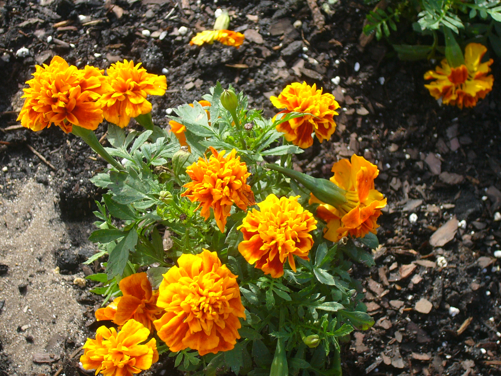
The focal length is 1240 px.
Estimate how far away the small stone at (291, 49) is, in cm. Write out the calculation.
Edges: (282, 57), (302, 41)
Actual size ≈ 2.1 cm
Apparent size = √((302 - 282)² + (57 - 41)²) = 26 px
Depth = focal length × actual size / apparent size = 1240 × 2.1 / 26 = 100.2 cm
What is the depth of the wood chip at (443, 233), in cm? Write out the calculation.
Edges: (429, 243), (458, 221)
Actual size ≈ 2.5 cm
Apparent size = √((458 - 429)² + (243 - 221)²) = 36 px
Depth = focal length × actual size / apparent size = 1240 × 2.5 / 36 = 86.1 cm
